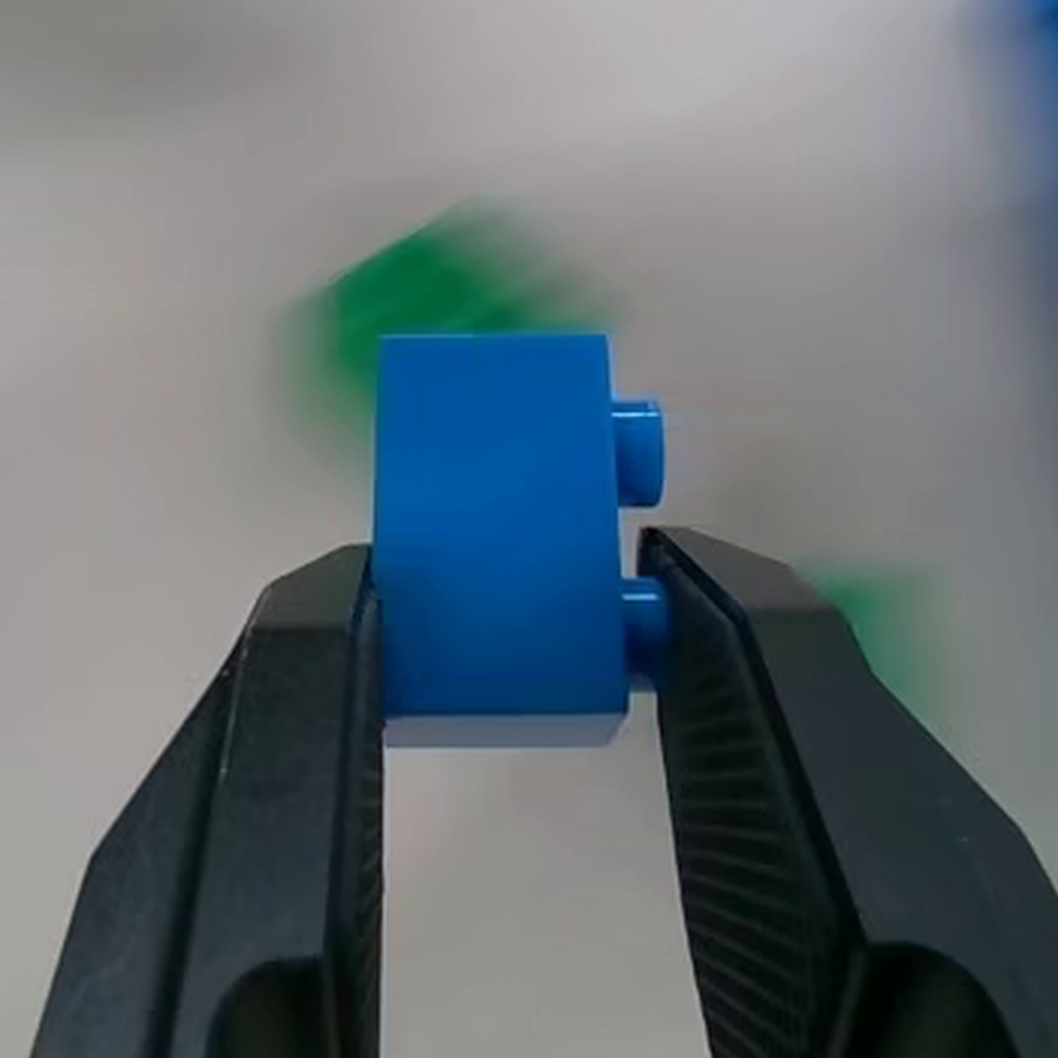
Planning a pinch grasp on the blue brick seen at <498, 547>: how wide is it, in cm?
1.9

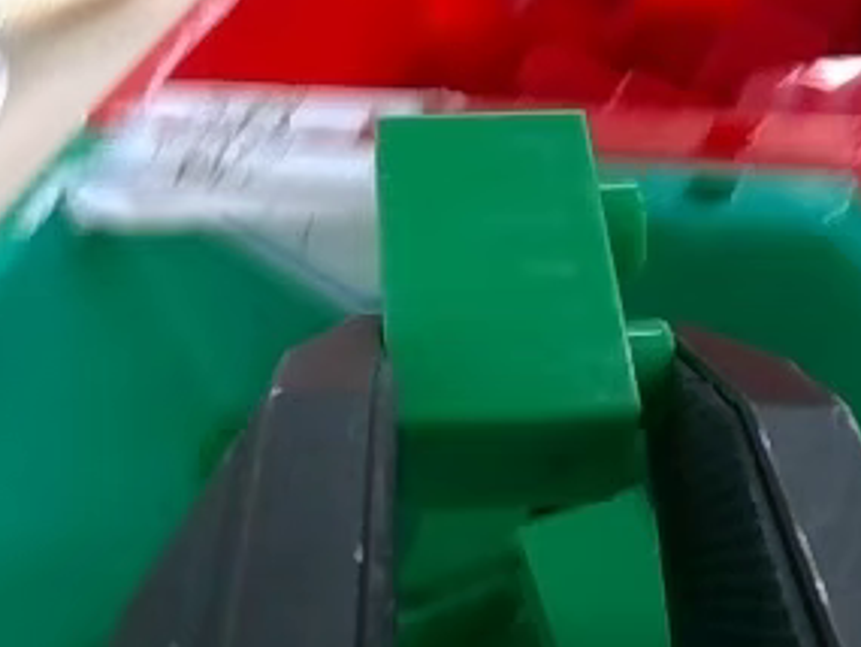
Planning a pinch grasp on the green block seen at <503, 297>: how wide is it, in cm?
1.8

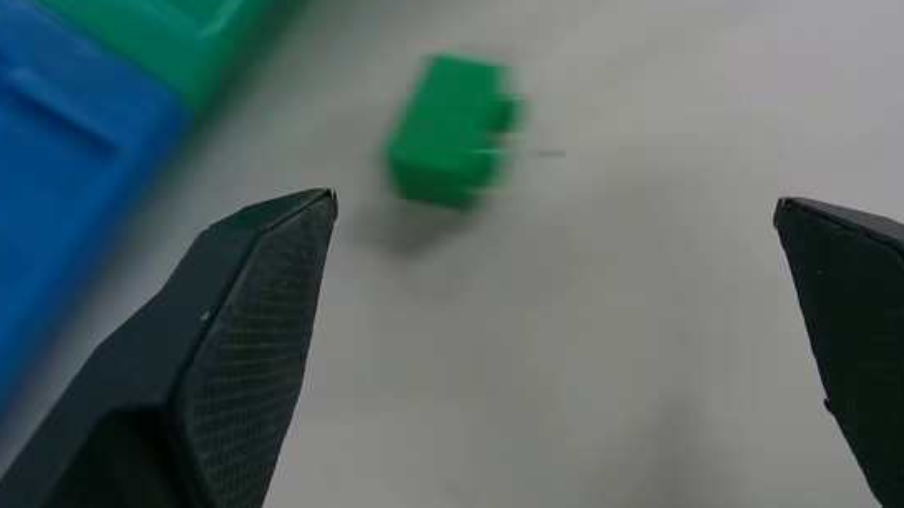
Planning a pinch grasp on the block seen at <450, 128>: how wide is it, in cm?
2.5

